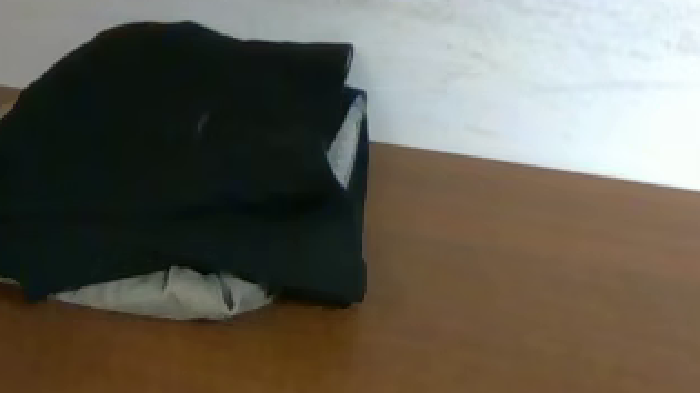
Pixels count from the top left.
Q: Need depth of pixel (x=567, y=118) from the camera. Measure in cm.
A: Roughly 59.2cm.
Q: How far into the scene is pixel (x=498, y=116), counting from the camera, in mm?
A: Its depth is about 605mm.
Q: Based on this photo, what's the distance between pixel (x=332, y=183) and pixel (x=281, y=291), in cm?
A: Roughly 7.5cm in a straight line.
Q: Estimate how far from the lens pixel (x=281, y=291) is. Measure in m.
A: That's 0.398m.
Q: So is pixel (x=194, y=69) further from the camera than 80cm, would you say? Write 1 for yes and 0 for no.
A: 0
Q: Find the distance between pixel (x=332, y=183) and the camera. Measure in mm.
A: 432mm, roughly.
